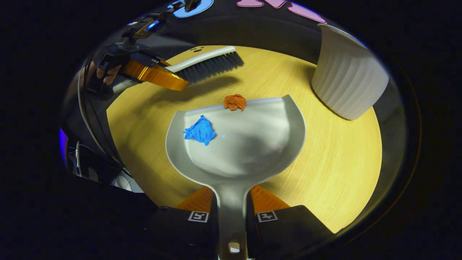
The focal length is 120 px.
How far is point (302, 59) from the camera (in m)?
0.318
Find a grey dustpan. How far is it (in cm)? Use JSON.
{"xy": [245, 144], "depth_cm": 15.7}
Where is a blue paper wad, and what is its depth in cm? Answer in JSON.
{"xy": [200, 130], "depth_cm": 17.2}
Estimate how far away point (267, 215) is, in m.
0.057
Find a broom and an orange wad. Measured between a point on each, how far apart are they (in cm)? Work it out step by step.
Broom: pixel (207, 65), depth ~ 18.0 cm
Orange wad: pixel (234, 102), depth ~ 17.6 cm
Difference in the image plane ~ 10.3 cm
Depth difference = 18.0 - 17.6 = 0.4 cm
Straight-line distance = sqrt(difference in the image plane**2 + depth difference**2) = sqrt(10.3**2 + 0.4**2) = 10.3 cm
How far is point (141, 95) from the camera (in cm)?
34.9
